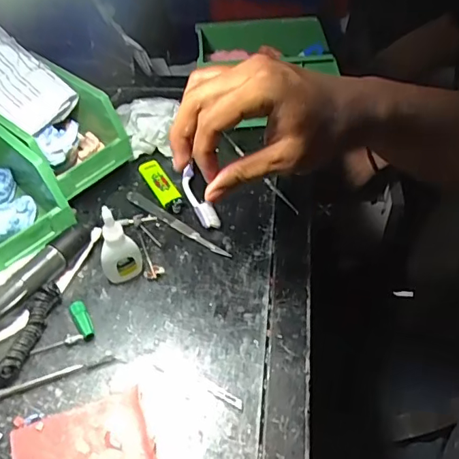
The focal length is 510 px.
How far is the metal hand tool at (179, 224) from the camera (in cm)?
51.3
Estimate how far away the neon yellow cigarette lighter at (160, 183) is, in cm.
54.4
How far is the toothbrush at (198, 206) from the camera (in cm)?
51.2
